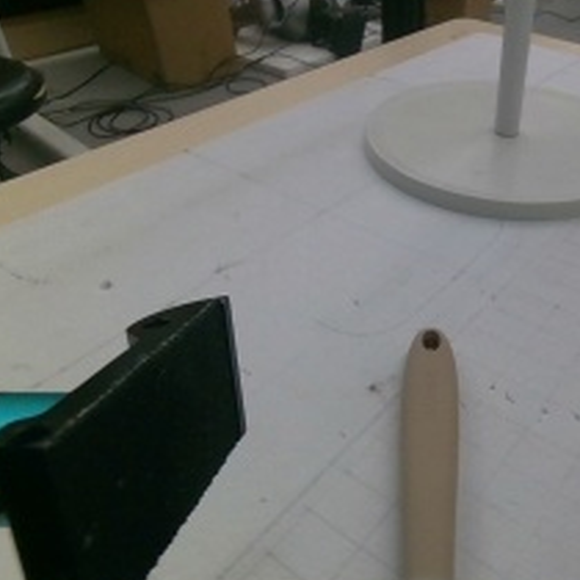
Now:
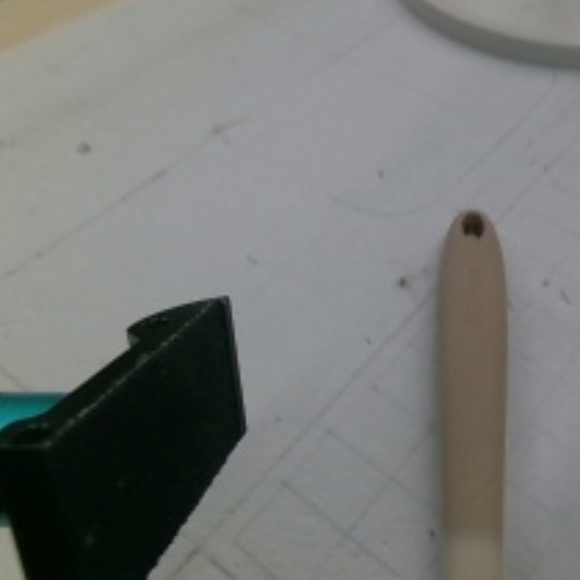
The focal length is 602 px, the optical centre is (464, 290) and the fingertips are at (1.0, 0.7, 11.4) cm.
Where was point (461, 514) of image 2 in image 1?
[418, 564]
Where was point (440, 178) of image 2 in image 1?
[405, 305]
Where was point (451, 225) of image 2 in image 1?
[413, 341]
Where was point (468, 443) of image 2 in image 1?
[424, 509]
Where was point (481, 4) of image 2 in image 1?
[441, 171]
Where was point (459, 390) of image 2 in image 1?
[418, 468]
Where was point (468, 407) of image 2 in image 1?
[425, 481]
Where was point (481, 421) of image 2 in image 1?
[436, 491]
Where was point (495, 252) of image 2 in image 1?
[450, 362]
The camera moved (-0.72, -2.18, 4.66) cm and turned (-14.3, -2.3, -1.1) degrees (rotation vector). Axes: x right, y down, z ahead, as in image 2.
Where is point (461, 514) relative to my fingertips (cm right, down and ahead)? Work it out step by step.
Same point in image 1: (418, 564)
Lens distortion: small
Corrected for the turn = (418, 564) rotated by (14.3, 2.3, 1.1) degrees = (441, 397)
Parallax in y = 397 - 514 = -117 px
Pixels from centre = 397 - 290 = 107 px
Depth = (focal length × move down - pixels from centre × move ahead) / parallax = (602 × (-2.18) - 107 × 4.66) / (-117) = (-1312.36 - 498.62) / (-117) = -1810.98 / (-117) = 15.5 cm
Right of the camera = (x - centre x) × depth / focal length = (461 - 464) × 15.5 / 602 = -0.1 cm
Down from the camera = (y - centre y) × depth / focal length = (514 - 290) × 15.5 / 602 = 5.8 cm
From the fingertips = (right, down, depth) - fingertips = (-0.1, 5.8, 15.5) - (1.0, 0.7, 11.4) = (-1.1, 5.1, 4.1) cm
Between the fingers? no
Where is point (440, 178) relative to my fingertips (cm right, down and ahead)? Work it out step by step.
Same point in image 1: (405, 305)
Lens distortion: small
Corrected for the turn = (405, 305) rotated by (14.3, 2.3, 1.1) degrees = (429, 152)
Parallax in y = 152 - 178 = -26 px
Pixels from centre = 152 - 290 = -138 px
Depth = (focal length × move down - pixels from centre × move ahead) / parallax = (602 × (-2.18) - (-138) × 4.66) / (-26) = (-1312.36 - (-643.08)) / (-26) = -669.28 / (-26) = 25.7 cm
Right of the camera = (x - centre x) × depth / focal length = (440 - 464) × 25.7 / 602 = -1.0 cm
Down from the camera = (y - centre y) × depth / focal length = (178 - 290) × 25.7 / 602 = -4.8 cm
From the fingertips = (right, down, depth) - fingertips = (-1.0, -4.8, 25.7) - (1.0, 0.7, 11.4) = (-2.0, -5.5, 14.3) cm
Between the fingers? no
